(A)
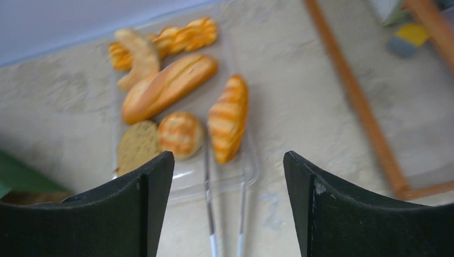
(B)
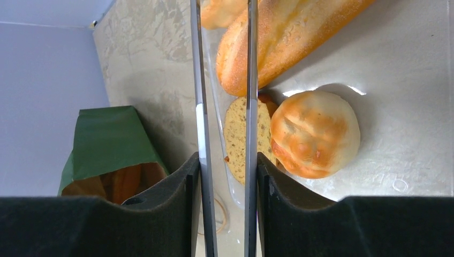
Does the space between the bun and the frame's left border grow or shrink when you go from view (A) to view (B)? grow
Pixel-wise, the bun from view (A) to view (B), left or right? right
